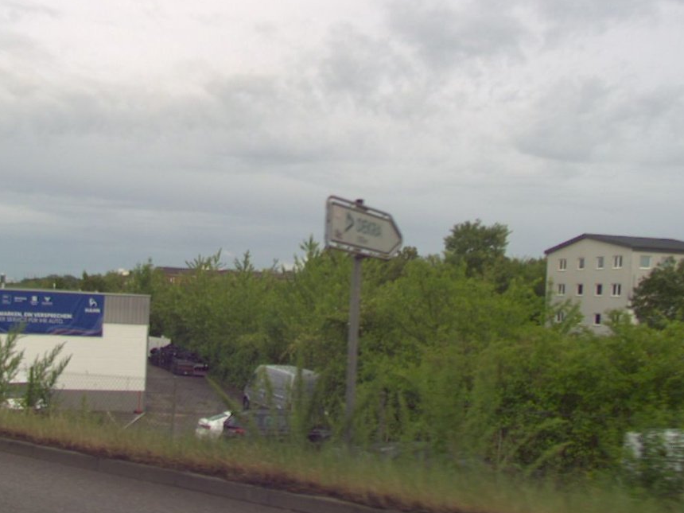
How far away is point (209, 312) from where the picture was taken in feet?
195

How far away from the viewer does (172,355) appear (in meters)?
58.9

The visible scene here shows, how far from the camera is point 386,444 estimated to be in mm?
27688

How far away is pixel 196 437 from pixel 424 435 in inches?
363

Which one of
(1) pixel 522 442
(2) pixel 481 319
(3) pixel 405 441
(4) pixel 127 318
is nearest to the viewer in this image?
(1) pixel 522 442

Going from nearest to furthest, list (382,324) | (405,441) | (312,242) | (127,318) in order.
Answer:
1. (405,441)
2. (382,324)
3. (127,318)
4. (312,242)

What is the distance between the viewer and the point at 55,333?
1411 inches

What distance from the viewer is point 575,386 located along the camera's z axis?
65.1 ft

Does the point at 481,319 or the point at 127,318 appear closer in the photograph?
the point at 481,319

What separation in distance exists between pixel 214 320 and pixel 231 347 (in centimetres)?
425

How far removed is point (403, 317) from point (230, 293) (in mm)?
33499

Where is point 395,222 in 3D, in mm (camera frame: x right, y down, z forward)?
(486, -314, 7887)

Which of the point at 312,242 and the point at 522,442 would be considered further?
the point at 312,242

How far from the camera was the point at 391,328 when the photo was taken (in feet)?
102

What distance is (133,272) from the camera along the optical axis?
75.9 meters

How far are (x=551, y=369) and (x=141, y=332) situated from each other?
22.0 metres

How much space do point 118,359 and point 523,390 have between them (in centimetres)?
2180

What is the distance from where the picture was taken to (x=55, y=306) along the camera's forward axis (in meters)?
35.9

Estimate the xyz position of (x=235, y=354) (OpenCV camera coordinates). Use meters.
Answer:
(-7.01, 6.28, 51.96)

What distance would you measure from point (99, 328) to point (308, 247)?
40.9 ft

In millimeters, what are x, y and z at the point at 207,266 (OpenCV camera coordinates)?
(-11756, 874, 68564)

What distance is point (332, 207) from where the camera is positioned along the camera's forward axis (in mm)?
6839

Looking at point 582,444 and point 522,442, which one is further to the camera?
point 522,442
